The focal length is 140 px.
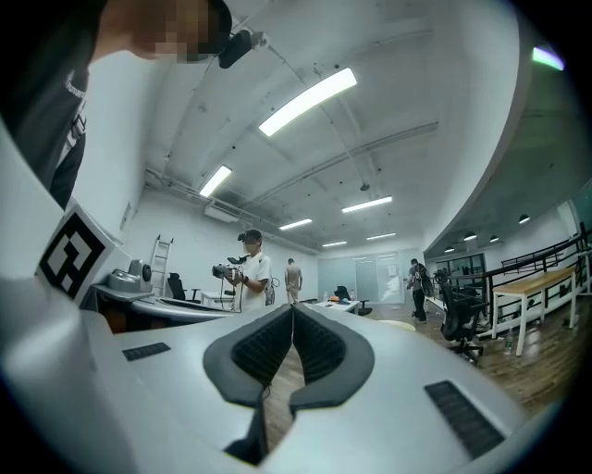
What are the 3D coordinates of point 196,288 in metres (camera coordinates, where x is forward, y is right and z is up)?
(3.387, -2.790, -1.540)

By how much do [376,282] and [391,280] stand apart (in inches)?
29.49

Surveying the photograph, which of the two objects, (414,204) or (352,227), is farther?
(352,227)

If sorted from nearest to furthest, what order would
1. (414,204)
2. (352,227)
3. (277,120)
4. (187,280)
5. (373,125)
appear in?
(277,120), (373,125), (187,280), (414,204), (352,227)

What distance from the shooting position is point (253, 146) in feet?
7.85

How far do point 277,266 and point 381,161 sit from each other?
5324mm

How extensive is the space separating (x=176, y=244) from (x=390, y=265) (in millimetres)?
8400

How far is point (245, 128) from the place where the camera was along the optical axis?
192.3 cm

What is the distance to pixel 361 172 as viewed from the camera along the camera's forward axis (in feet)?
10.64

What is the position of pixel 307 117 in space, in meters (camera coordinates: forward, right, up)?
(1.835, 0.218, 1.877)

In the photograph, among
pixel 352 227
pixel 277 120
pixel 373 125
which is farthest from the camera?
pixel 352 227

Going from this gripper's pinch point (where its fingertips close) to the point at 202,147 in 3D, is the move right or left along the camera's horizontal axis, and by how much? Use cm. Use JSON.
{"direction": "left", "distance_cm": 179.4}

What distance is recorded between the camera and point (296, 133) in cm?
214.8

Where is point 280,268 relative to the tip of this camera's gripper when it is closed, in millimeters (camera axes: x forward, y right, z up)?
(6055, -586, -1447)

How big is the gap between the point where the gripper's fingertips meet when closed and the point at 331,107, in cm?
262.7

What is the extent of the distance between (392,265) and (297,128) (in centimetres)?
678.7

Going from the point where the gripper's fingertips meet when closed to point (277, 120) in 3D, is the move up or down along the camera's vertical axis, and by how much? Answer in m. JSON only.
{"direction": "up", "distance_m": 1.418}

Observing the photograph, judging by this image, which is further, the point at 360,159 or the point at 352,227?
the point at 352,227

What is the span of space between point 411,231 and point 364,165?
4.91 m

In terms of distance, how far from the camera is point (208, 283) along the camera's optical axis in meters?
3.70

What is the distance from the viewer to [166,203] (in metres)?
3.10

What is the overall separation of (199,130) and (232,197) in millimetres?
2355

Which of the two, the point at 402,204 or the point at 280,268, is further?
the point at 280,268

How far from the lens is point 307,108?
1.25m

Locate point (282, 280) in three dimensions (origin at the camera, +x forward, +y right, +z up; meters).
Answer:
(6.099, -0.510, -2.043)

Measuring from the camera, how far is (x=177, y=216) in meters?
3.31

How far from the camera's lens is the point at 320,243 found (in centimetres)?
817.8
